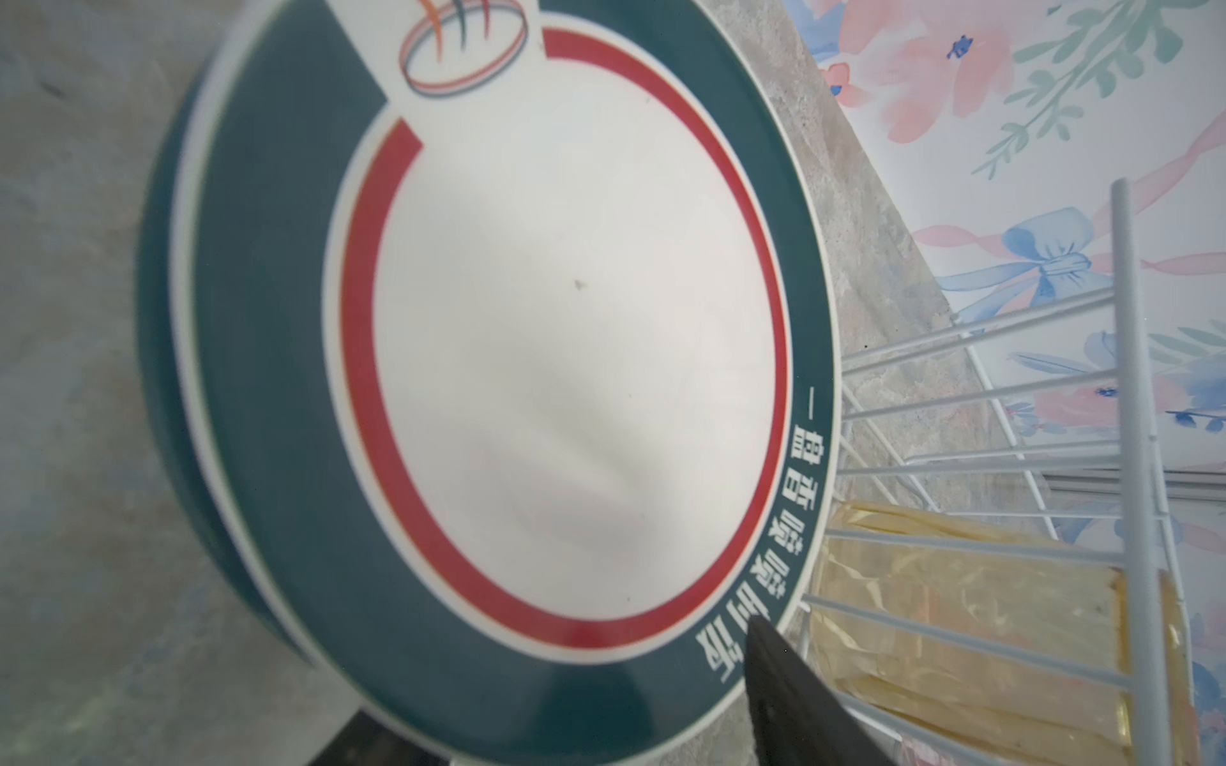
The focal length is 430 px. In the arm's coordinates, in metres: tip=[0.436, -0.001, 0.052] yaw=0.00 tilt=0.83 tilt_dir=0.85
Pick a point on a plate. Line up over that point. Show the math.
Plate: pixel (504, 323)
Going straight down, the gripper lands at: (555, 615)
Gap right in the picture ≈ -0.017 m
Gap up in the picture ≈ 0.067 m
Picture right, in the arm's axes = (cos(yaw), sin(yaw)) = (cos(0.00), sin(0.00)) = (1.000, 0.000)
Picture up, in the arm's axes = (-sin(yaw), cos(yaw)) = (0.000, 1.000)
Move = gap right × picture right + gap up × picture up = -0.017 × (1.000, 0.000) + 0.067 × (0.000, 1.000) = (-0.017, 0.067) m
Goal = tip + move = (0.436, -0.001) + (-0.017, 0.067) = (0.419, 0.066) m
Length of the move = √((-0.017)² + 0.067²) = 0.069 m
Lined up before moving (within 0.02 m)? 0.069 ≥ 0.02, so no
